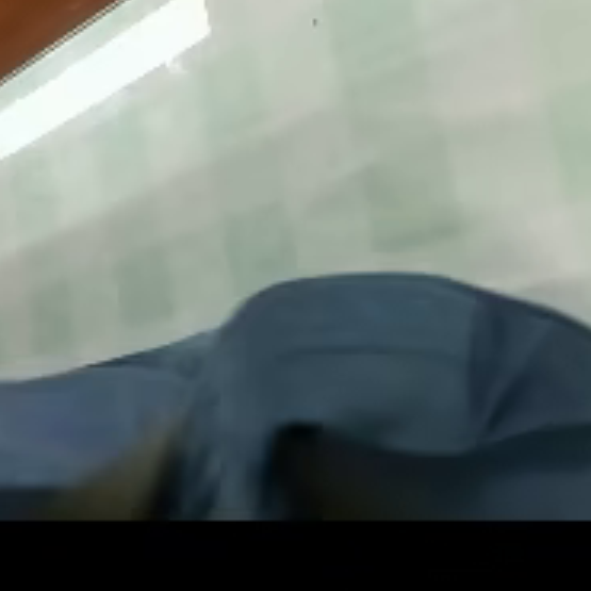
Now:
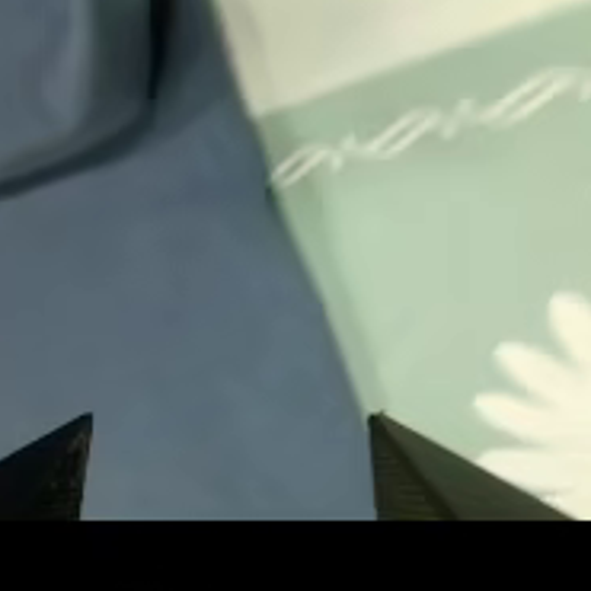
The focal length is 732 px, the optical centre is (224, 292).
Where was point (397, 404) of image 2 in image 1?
out of view
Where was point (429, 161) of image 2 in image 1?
out of view
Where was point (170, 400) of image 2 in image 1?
out of view
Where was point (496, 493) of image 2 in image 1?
on the gripper
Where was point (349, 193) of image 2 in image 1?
out of view
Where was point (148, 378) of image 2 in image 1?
out of view
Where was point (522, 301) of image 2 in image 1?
out of view
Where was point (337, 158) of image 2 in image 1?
out of view
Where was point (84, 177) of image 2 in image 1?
out of view
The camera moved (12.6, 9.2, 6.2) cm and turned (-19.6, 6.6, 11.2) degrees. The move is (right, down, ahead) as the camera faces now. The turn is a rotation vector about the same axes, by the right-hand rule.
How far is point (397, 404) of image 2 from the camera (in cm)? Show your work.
Same point in image 1: out of view, so can't triangulate
Depth ≈ 25.5 cm
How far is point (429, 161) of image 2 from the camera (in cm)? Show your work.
Same point in image 1: out of view, so can't triangulate
Depth ≈ 21.9 cm
